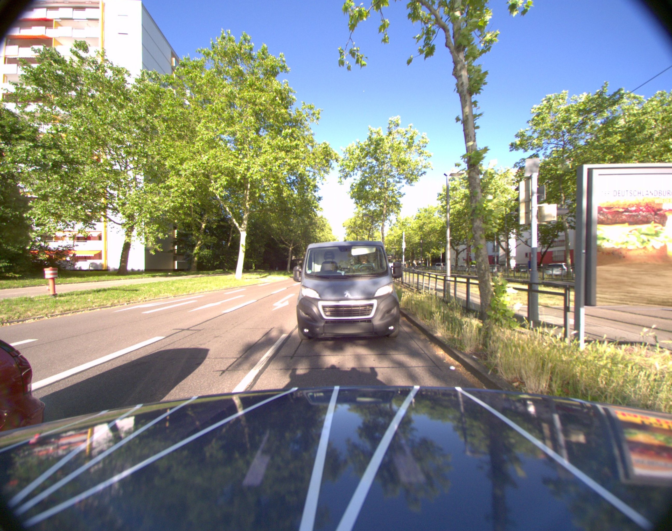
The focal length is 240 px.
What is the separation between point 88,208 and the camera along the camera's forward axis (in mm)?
16053

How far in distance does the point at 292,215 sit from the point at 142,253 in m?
24.6

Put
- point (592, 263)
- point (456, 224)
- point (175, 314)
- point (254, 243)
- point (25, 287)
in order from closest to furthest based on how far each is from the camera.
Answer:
point (592, 263)
point (175, 314)
point (25, 287)
point (456, 224)
point (254, 243)

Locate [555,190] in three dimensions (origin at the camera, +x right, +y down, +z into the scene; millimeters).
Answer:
(18495, -6517, 19967)

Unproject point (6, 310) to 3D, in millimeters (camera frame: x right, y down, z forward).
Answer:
(-11279, 1434, 8041)

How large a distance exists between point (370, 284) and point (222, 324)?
5.16 m

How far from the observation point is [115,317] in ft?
28.3

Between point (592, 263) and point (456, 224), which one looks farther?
point (456, 224)

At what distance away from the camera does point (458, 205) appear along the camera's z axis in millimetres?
26607

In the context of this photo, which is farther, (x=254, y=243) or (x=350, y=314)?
(x=254, y=243)

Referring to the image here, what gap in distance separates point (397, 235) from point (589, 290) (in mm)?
54457

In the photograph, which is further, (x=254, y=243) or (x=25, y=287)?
(x=254, y=243)

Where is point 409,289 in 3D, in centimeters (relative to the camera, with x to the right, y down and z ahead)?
(366, 107, 1201)

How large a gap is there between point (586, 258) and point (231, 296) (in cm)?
1464

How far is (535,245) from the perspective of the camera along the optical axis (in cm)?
549

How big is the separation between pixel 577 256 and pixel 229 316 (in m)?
9.06

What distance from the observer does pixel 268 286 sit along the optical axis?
20.5 metres

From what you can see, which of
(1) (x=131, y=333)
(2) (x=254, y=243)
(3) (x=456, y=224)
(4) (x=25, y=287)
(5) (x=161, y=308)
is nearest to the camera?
(1) (x=131, y=333)

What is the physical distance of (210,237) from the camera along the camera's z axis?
36.5 m

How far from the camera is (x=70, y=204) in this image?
46.6 ft

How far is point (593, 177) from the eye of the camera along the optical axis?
127 inches

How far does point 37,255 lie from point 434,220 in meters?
47.7

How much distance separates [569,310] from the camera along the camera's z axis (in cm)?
348
